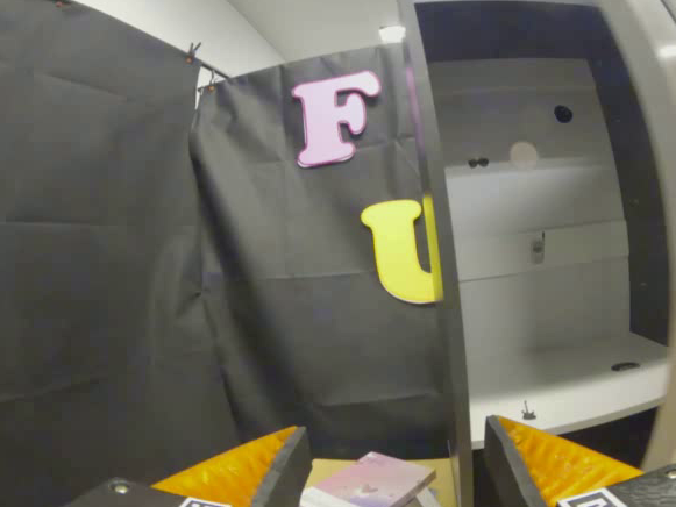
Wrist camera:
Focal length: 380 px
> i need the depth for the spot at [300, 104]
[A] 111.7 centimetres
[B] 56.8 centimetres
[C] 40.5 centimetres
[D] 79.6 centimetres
[A] 111.7 centimetres
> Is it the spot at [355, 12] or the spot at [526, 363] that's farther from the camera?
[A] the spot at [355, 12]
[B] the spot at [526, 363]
[A] the spot at [355, 12]
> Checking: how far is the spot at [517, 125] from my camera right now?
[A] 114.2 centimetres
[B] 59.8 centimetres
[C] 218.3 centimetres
[B] 59.8 centimetres
